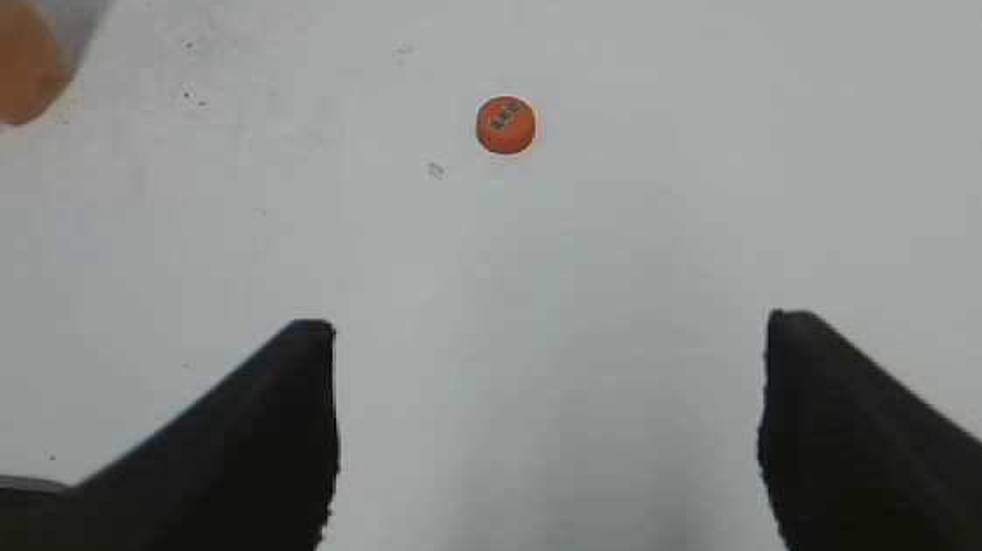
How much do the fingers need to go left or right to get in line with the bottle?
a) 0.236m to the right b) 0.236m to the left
b
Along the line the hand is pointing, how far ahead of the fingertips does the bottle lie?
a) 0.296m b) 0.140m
a
